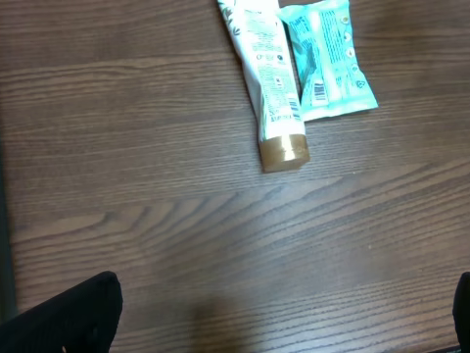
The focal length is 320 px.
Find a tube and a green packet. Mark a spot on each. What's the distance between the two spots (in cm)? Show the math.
Tube: pixel (249, 15), depth ≈ 33.2 cm
Green packet: pixel (338, 94), depth ≈ 34.0 cm
Difference in the image plane ≈ 12.5 cm
Depth difference = 34.0 - 33.2 = 0.8 cm
Distance = √(difference in the image plane² + depth difference²) = √(12.5² + 0.8²) = 12.5 cm
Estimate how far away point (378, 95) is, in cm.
37.0
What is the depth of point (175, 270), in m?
0.329
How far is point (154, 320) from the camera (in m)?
0.323
